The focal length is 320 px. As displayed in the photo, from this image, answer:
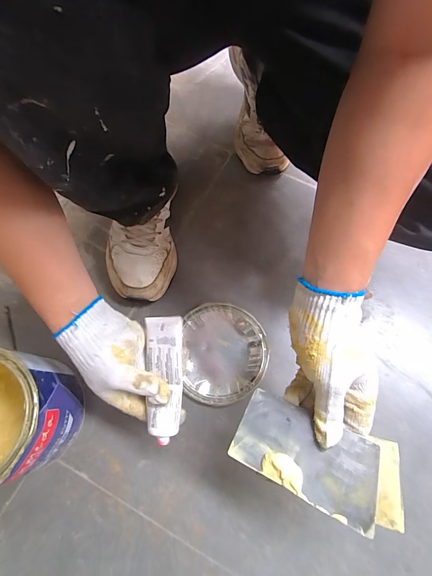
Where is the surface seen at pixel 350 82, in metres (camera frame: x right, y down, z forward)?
(0.116, -0.177, 0.272)

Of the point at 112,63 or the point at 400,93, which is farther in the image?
the point at 400,93

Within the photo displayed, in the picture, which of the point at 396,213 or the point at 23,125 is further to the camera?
the point at 396,213

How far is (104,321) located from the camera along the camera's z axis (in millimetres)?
365

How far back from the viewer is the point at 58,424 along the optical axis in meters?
0.388

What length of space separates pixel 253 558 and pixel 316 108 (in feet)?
1.883

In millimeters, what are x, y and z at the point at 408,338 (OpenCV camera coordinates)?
(310, 81, 510)

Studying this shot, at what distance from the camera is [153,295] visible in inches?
19.50

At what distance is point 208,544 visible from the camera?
0.416m

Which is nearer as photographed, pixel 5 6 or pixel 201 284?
pixel 5 6

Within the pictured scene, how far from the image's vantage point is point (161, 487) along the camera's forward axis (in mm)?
439

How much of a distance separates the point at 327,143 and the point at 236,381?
33.3 cm

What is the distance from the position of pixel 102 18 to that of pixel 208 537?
54.0 cm

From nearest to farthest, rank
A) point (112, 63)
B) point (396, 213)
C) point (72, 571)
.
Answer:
point (112, 63) < point (396, 213) < point (72, 571)

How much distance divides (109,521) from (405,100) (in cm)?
57.0

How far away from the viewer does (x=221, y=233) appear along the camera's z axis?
22.12 inches

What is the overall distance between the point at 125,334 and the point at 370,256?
0.275 m

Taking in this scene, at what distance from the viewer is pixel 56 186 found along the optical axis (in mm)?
281

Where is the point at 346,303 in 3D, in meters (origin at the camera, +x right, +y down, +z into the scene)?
(0.119, 0.014, 0.288)

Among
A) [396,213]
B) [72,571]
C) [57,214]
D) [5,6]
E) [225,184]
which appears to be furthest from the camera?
[225,184]

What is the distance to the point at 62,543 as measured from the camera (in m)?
0.418

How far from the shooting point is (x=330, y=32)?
315mm

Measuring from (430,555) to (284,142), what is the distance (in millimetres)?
602
